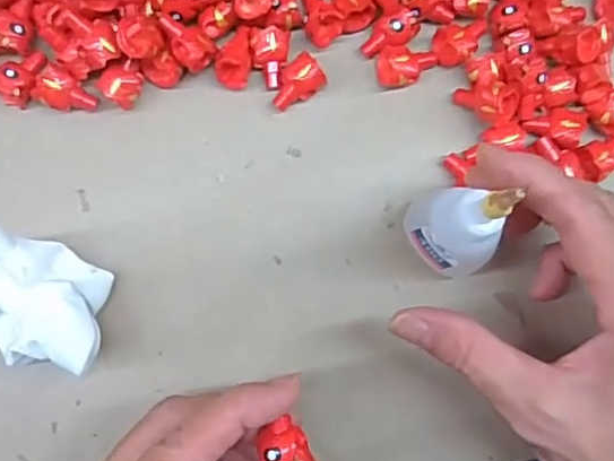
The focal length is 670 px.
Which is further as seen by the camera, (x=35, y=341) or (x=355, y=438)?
(x=355, y=438)

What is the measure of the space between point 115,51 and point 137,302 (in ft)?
0.336

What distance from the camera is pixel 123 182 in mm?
282

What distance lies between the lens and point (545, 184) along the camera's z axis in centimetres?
22.3

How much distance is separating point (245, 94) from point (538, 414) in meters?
0.171

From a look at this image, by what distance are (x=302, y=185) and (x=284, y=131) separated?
0.025 meters

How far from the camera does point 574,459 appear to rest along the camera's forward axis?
0.715ft

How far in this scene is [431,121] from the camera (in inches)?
11.52

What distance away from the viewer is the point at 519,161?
22.9 centimetres

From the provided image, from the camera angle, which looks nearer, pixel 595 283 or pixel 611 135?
pixel 595 283

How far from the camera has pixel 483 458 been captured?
272 mm

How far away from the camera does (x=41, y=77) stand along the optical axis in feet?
0.888

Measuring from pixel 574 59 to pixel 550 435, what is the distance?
0.514 ft

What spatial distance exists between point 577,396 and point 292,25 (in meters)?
0.183

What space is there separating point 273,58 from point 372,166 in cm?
6.3

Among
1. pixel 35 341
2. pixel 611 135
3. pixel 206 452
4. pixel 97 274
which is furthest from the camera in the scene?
pixel 611 135

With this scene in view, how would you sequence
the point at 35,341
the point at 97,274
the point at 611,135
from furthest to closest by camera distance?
1. the point at 611,135
2. the point at 97,274
3. the point at 35,341

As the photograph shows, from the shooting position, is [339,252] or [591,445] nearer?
[591,445]

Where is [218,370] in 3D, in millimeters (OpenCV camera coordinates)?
(-36, 57, 271)

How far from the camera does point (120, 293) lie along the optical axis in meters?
0.273

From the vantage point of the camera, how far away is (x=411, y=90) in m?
0.293

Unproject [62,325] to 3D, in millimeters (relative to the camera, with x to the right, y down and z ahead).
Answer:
(-89, 35, 240)

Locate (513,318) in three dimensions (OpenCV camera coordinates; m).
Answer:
(0.087, 0.037, 0.285)
